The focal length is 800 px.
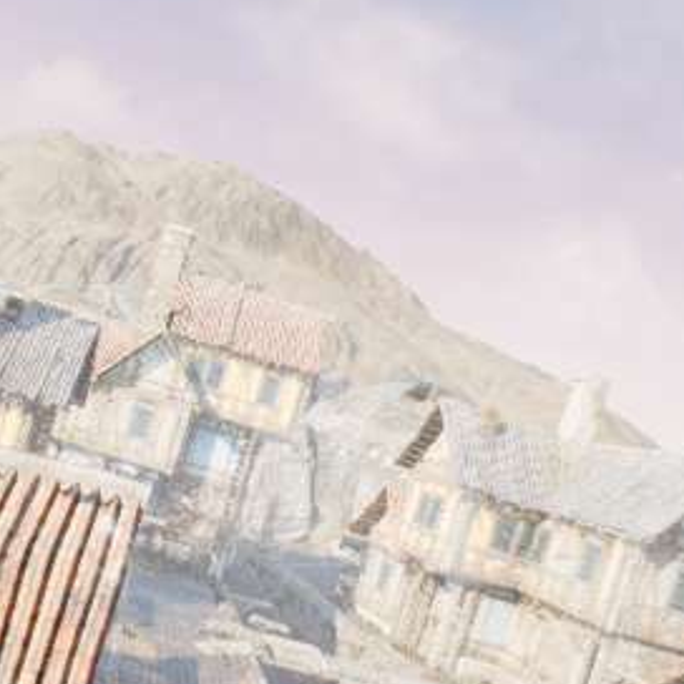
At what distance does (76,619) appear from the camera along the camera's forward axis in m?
5.67

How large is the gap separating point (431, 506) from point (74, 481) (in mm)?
26203

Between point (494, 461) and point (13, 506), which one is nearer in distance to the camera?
point (13, 506)

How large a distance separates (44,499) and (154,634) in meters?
18.5

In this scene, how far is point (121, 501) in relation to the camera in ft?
22.0

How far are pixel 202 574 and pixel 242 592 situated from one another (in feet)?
30.5

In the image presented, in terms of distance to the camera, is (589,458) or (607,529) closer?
(607,529)

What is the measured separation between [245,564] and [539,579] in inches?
850

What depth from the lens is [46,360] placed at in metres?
24.0

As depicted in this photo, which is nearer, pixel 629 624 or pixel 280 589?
pixel 629 624

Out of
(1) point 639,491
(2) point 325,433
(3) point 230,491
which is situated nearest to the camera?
(1) point 639,491

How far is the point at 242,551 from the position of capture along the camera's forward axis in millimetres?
48937

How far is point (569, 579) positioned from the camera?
94.0 feet

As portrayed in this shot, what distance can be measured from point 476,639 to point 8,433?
18882 millimetres

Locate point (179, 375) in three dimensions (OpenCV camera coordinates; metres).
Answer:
(-7.17, 1.58, 34.64)

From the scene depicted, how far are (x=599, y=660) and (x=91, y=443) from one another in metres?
20.8

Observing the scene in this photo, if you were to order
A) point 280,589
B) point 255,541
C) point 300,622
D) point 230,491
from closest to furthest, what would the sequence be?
point 230,491, point 300,622, point 280,589, point 255,541

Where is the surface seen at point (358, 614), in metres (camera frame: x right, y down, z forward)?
(0.64, 12.79, 37.15)

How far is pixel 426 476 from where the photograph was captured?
32551 millimetres

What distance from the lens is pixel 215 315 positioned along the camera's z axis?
119ft

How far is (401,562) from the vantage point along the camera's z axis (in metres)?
34.5

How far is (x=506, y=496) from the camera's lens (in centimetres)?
3008

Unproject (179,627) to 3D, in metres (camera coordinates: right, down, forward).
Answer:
(-5.22, 9.33, 24.77)
